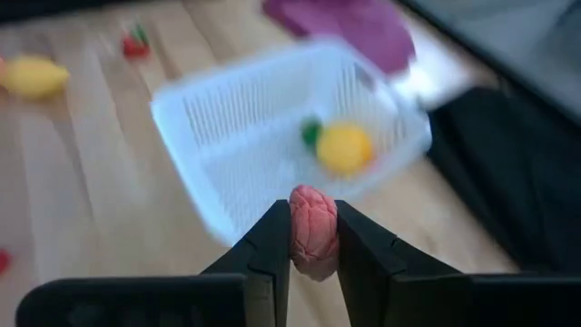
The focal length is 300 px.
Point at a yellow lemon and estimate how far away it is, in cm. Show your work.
Position in the image: (343, 142)
Endpoints: (324, 128), (363, 167)
Size in pixels = √((363 − 324)² + (167 − 128)²) = 55 px
Actual size ≈ 5.7 cm
Distance = focal length × actual size / size in pixels = 300 × 5.7 / 55 = 31.1 cm
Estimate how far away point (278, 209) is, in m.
0.10
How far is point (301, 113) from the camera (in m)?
0.35
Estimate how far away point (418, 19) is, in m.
0.51
